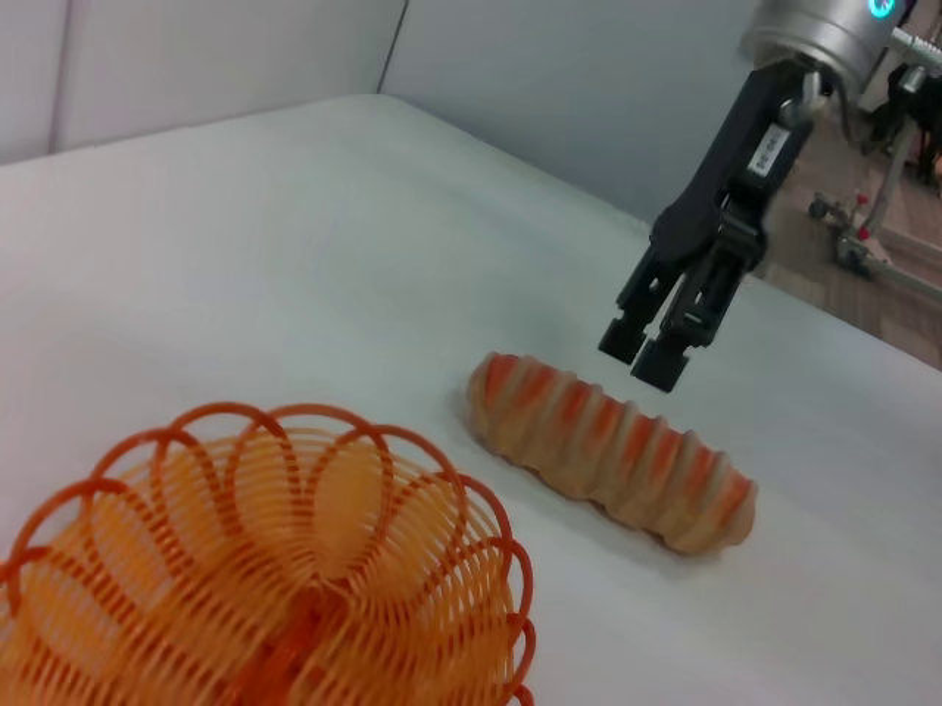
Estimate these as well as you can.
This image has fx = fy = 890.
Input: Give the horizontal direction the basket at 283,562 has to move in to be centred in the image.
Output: Right.
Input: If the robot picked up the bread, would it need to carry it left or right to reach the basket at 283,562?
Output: Left.
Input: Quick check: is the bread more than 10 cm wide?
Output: No.
